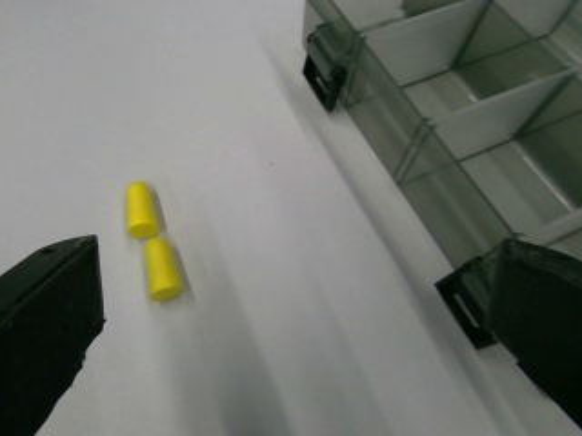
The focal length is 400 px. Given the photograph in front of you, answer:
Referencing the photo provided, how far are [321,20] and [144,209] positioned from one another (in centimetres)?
11.3

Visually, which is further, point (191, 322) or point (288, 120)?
point (288, 120)

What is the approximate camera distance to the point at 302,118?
19.4 cm

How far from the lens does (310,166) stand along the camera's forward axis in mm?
183

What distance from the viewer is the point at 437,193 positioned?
14.9 centimetres

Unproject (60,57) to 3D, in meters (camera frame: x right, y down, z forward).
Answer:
(-0.128, -0.090, 0.208)

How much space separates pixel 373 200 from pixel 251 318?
73 mm

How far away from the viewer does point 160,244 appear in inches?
6.04

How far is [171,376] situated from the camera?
0.458 feet

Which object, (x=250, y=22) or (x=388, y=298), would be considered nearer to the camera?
(x=388, y=298)

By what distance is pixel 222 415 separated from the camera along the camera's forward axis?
0.444 feet

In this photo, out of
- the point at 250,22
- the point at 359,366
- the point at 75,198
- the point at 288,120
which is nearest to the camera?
the point at 359,366

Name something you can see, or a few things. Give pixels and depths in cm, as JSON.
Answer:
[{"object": "earplugs", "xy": [140, 211], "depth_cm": 15.6}, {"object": "box", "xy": [504, 109], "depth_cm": 16.0}]

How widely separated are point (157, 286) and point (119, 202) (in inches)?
1.97

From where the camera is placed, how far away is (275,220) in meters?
0.169

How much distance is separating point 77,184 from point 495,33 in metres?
0.197

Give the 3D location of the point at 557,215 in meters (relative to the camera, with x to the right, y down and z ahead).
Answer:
(0.111, -0.001, 0.176)

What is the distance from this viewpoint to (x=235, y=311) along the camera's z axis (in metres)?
0.152
